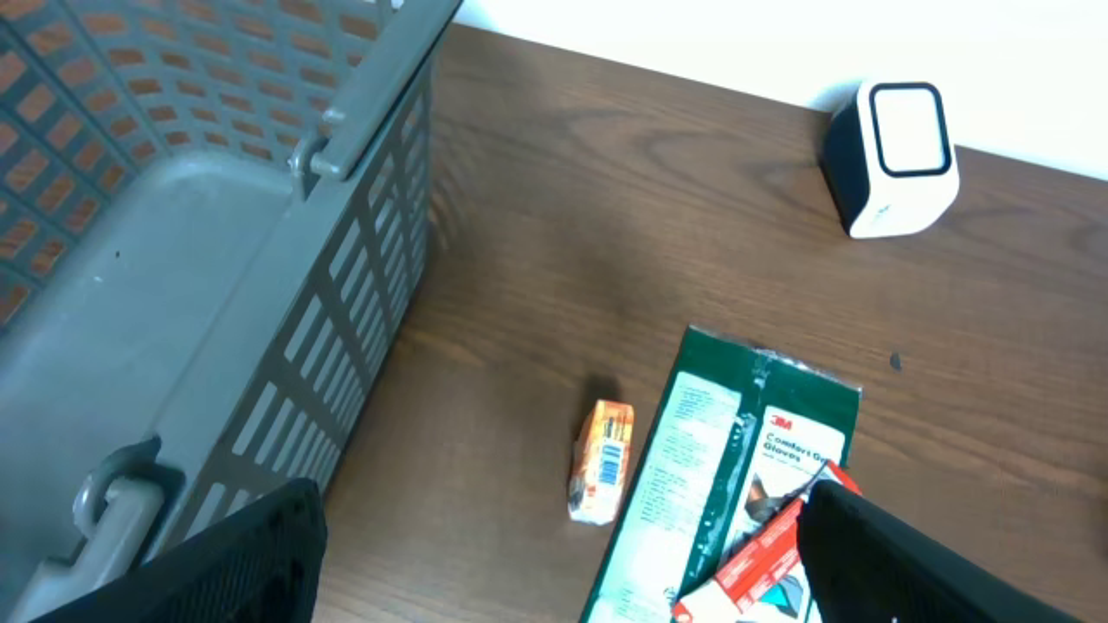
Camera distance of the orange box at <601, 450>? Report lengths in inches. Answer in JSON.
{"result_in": 14.3}
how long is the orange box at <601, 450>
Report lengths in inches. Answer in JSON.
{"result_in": 3.0}
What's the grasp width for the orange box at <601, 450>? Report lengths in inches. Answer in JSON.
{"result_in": 1.4}
